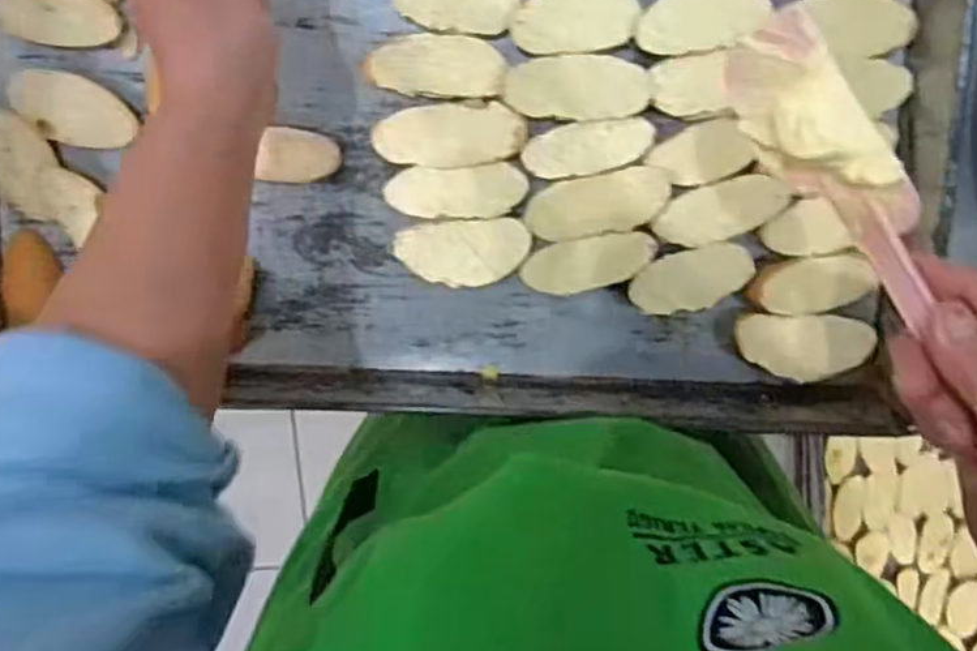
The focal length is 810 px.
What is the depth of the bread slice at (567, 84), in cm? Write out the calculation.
Opposite edges: (502, 90), (651, 85)
Physical size ≈ 9.4 cm
Size in the image = √((651 − 502)² + (90 − 85)²) = 149 px
Depth = focal length × physical size / size in the image = 810 × 9.4 / 149 = 51.1 cm
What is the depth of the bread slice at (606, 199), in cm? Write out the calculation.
Opposite edges: (524, 221), (672, 189)
Physical size ≈ 9.9 cm
Size in the image = √((672 − 524)² + (221 − 189)²) = 151 px
Depth = focal length × physical size / size in the image = 810 × 9.9 / 151 = 53.1 cm
